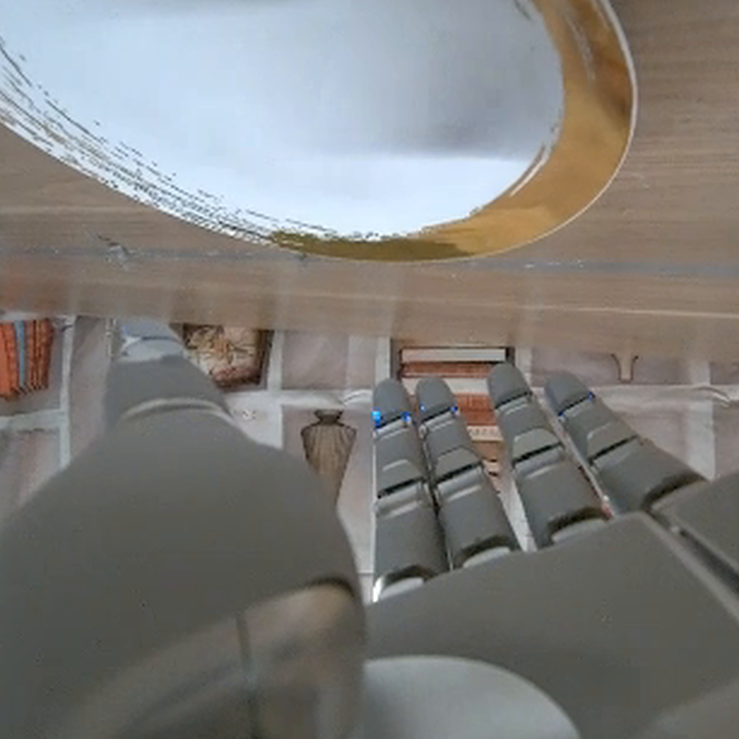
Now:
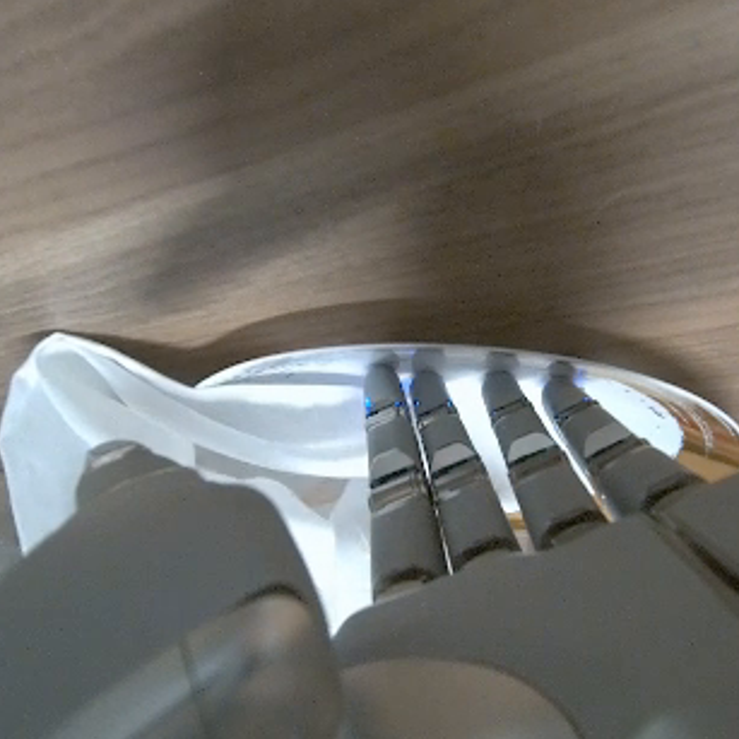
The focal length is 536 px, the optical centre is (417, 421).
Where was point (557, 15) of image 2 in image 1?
out of view
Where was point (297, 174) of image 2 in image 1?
out of view
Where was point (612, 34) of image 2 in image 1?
out of view
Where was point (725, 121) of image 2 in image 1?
out of view
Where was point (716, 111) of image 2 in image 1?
out of view
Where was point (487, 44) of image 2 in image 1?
out of view
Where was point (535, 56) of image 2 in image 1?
out of view
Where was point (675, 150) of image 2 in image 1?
out of view
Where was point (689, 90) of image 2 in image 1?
out of view
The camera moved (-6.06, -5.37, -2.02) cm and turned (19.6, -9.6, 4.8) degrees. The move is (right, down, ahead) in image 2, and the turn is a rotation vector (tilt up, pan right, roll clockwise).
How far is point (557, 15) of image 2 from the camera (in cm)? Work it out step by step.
Same point in image 1: out of view, so can't triangulate
Depth ≈ 6.7 cm
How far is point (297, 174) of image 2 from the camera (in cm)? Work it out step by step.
Same point in image 1: out of view, so can't triangulate
Depth ≈ 9.0 cm
